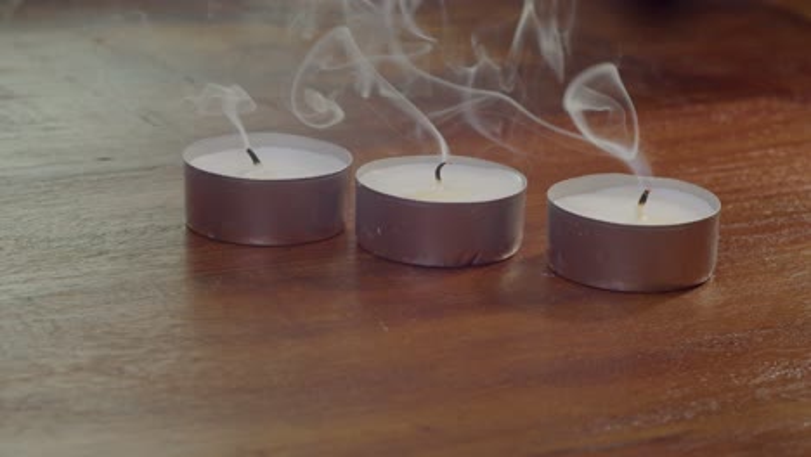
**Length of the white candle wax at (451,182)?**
about 39 mm

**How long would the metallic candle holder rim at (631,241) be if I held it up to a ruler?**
about 37 mm

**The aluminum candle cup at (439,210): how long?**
about 37 mm

